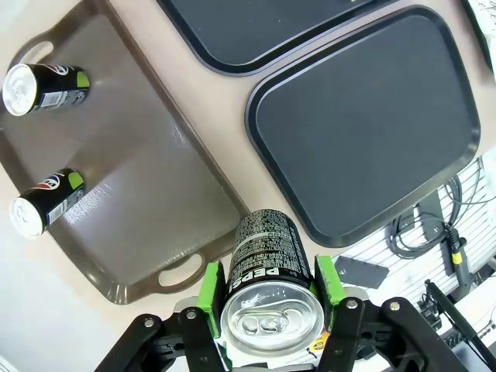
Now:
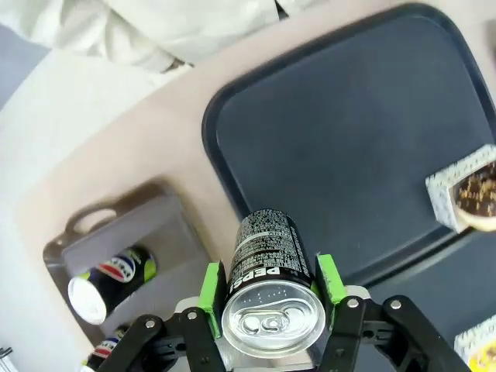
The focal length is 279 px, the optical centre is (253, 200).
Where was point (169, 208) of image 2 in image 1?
[101, 24]
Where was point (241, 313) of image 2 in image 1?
moved
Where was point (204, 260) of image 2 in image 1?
[135, 62]
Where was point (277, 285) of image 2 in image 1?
moved
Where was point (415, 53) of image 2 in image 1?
out of view
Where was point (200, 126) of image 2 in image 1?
out of view
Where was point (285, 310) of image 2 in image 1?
moved
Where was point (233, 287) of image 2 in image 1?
on the gripper
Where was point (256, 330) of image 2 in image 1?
moved
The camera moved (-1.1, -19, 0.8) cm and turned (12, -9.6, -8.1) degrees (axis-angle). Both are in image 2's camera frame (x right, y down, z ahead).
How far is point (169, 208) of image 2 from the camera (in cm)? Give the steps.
Same point in image 1: (101, 24)
Lens distortion: too large to triangulate
Depth ≈ 32.5 cm
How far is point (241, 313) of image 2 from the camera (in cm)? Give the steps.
Same point in image 1: it moved, so can't triangulate
Depth ≈ 11.6 cm
